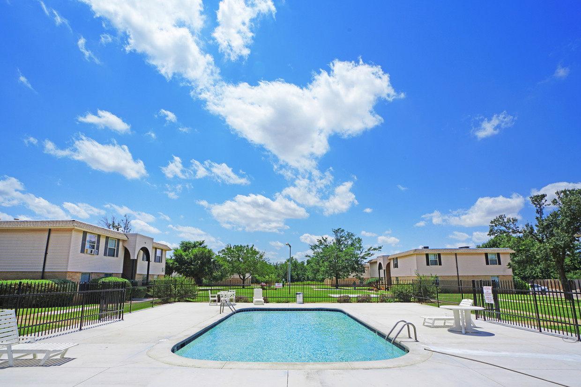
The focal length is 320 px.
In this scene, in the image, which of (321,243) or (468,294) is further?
(321,243)

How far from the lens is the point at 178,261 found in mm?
49969

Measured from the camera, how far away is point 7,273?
72.1ft

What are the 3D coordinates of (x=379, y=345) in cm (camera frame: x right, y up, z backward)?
(275, -471, -1002)

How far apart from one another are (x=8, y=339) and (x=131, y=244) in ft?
78.4

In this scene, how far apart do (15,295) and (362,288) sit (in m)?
39.7

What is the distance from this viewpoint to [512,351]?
7906 millimetres

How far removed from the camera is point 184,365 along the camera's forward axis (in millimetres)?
6637

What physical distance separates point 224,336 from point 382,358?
5858mm

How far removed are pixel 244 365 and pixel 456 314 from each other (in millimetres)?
7878

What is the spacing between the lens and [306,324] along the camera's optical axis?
1472 centimetres

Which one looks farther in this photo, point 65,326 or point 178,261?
point 178,261

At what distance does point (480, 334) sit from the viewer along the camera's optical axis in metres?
10.3

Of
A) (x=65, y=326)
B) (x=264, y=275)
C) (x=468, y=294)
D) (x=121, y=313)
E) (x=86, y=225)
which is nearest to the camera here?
(x=65, y=326)

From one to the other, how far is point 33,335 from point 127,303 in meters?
9.12

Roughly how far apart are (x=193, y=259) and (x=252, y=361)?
4356cm

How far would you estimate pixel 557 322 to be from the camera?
9961 millimetres

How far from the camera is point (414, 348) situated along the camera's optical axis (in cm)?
814

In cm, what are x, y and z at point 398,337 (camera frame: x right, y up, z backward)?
(330, -438, -984)

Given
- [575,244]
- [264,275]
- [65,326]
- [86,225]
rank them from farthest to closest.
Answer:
[264,275]
[575,244]
[86,225]
[65,326]

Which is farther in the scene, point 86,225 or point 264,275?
point 264,275

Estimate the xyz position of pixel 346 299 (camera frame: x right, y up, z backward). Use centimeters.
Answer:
(385, -734, -2239)

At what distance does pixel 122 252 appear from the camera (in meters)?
28.9
